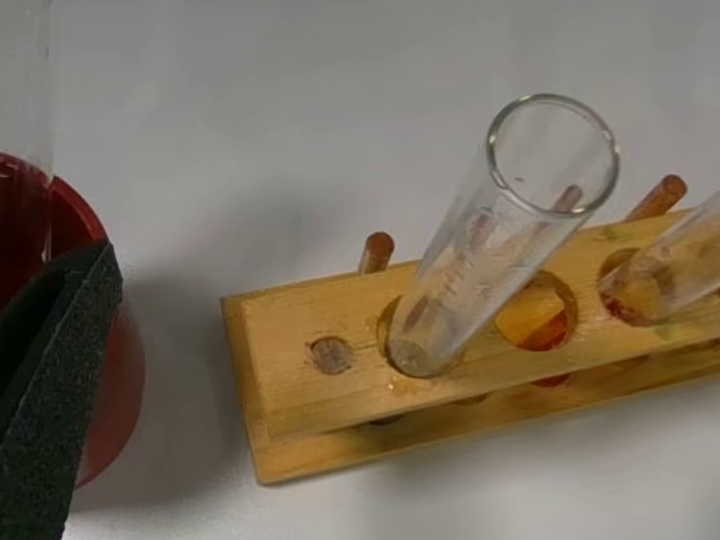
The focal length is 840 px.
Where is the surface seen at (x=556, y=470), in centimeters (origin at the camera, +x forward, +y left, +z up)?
(28.8, -6.9, -7.0)

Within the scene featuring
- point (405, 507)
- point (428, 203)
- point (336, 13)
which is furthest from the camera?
point (336, 13)

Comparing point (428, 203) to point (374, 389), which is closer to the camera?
point (374, 389)

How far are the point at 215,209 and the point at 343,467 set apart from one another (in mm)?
109

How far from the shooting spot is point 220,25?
35.3cm

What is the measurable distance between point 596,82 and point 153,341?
21.6cm

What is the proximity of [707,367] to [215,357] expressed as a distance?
0.18 metres

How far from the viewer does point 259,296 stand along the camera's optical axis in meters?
0.21

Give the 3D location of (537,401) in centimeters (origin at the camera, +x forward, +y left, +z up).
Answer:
(28.8, -6.2, -4.6)

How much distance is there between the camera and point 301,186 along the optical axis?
12.81 inches

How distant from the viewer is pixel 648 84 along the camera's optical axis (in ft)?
1.19

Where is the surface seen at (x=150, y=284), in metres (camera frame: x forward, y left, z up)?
(0.302, 0.075, -0.006)

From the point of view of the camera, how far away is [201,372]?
11.43 inches

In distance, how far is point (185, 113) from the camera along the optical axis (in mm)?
334

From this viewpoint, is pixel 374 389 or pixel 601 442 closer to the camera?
pixel 374 389

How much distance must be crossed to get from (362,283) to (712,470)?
165 mm

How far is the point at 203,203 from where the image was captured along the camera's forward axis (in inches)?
12.51

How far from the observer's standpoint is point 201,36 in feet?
1.15

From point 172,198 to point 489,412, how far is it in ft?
0.47

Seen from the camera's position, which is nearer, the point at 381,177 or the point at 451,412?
the point at 451,412

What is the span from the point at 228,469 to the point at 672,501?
0.508ft

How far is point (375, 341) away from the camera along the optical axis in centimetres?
20.8

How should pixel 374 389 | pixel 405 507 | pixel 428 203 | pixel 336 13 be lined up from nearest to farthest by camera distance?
pixel 374 389
pixel 405 507
pixel 428 203
pixel 336 13
